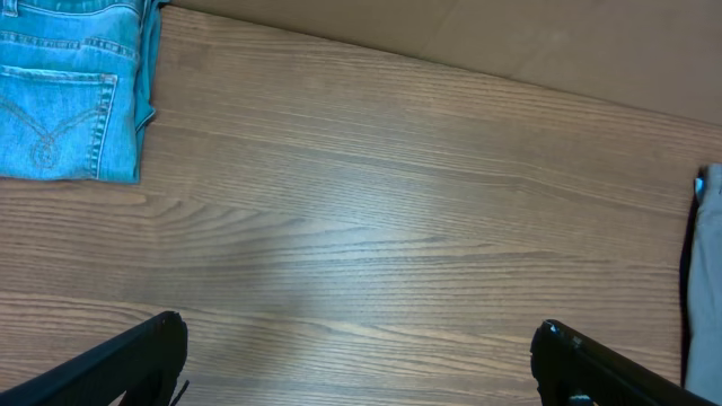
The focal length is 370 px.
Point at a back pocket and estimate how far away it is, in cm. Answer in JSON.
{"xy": [56, 103], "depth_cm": 38.4}
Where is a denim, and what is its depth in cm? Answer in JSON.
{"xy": [79, 44], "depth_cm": 38.9}
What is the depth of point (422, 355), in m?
0.46
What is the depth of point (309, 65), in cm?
50.0
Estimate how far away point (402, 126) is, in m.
0.51
